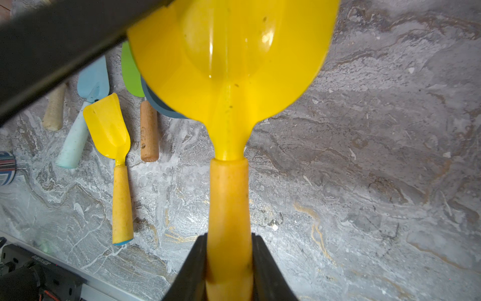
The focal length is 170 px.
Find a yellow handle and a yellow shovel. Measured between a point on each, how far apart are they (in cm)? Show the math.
Yellow handle: pixel (229, 280), depth ≈ 6.3 cm
Yellow shovel: pixel (102, 114), depth ≈ 25.6 cm
Gap in the image plane ≈ 21.6 cm
Depth gap = 25.6 - 6.3 = 19.3 cm
Straight-line distance = sqrt(gap in the image plane^2 + depth gap^2) = sqrt(21.6^2 + 19.3^2) = 29.0 cm
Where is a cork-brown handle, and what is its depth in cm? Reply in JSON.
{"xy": [149, 133], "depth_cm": 22.3}
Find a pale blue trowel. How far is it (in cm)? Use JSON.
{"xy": [92, 85], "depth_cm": 27.9}
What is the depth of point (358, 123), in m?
0.186
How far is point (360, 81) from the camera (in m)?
0.187
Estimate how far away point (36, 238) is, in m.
0.314
